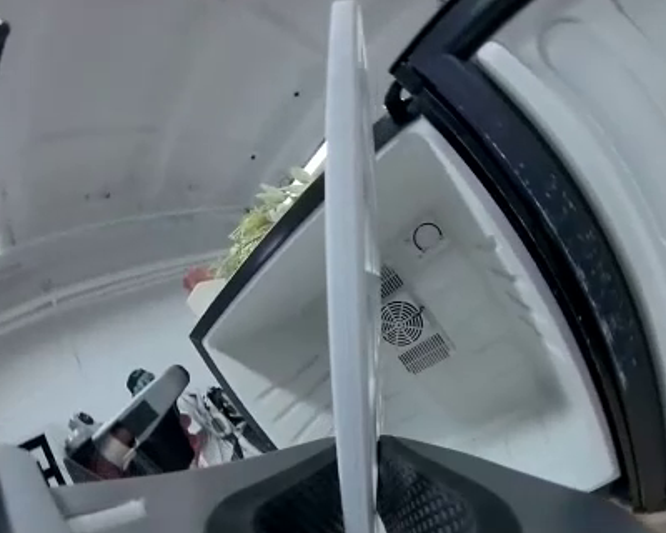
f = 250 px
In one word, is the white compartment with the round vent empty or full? Empty
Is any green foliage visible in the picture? Yes, there is.
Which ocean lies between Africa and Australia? The Indian Ocean
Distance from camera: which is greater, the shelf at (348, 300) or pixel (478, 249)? It's pixel (478, 249).
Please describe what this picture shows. A gripper holds a thin white panel upright in front of an open, empty white compartment resembling a small refrigerator, with foliage and assorted items in the background.
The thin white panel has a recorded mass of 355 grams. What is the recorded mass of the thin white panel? 355 grams
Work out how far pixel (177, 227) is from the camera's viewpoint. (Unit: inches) About 152.3 inches.
